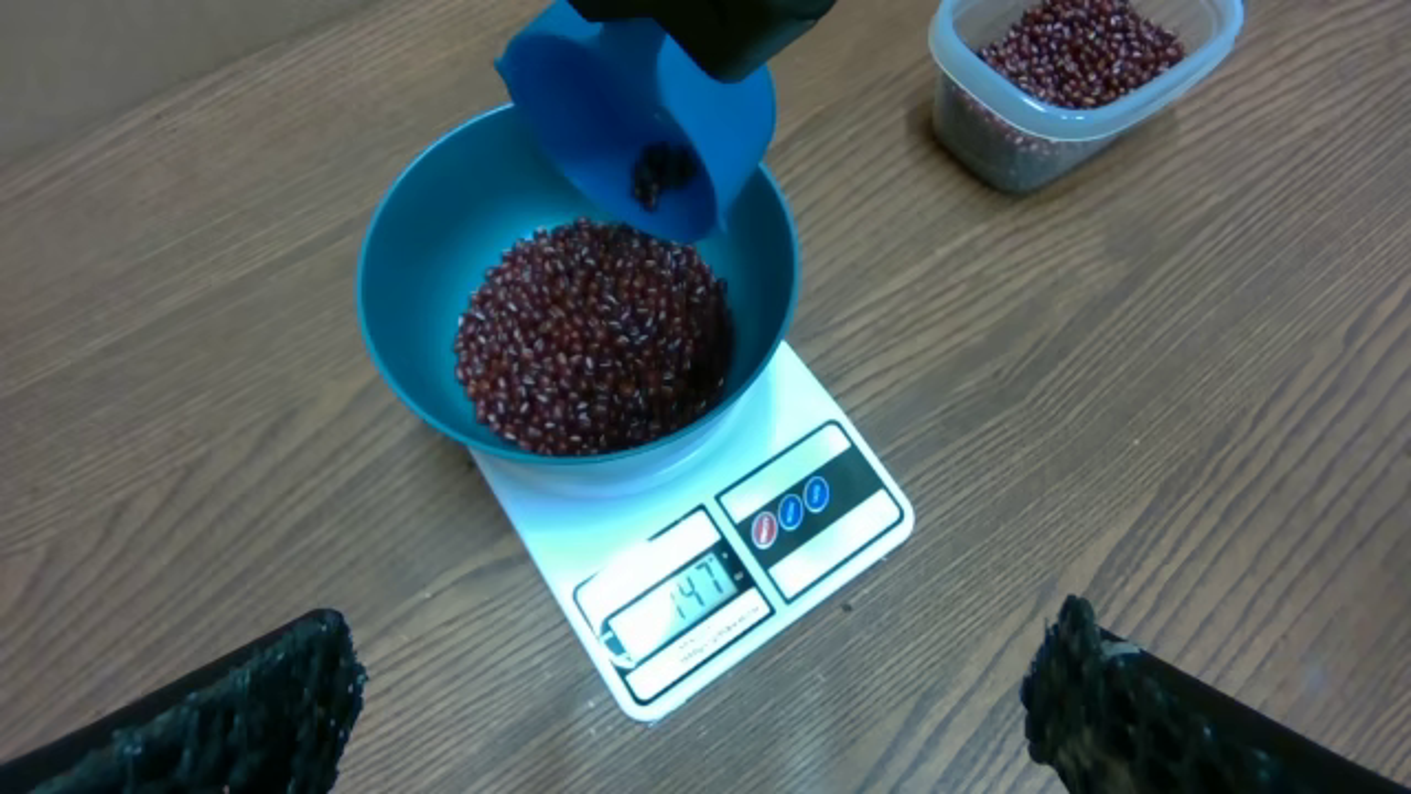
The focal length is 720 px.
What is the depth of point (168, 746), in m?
0.064
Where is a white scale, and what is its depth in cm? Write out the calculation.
Pixel: (697, 543)
Opposite edges: (553, 595), (846, 420)
Span in the image = √((846 − 553)² + (595 − 420)²) = 341 px
True span ≈ 15.2 cm
Depth = focal length × true span ÷ span in the image = 720 × 15.2 ÷ 341 = 32.1 cm
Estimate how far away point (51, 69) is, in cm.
40.5
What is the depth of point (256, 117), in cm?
43.7
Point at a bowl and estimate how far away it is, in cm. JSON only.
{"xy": [481, 190], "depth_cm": 31.8}
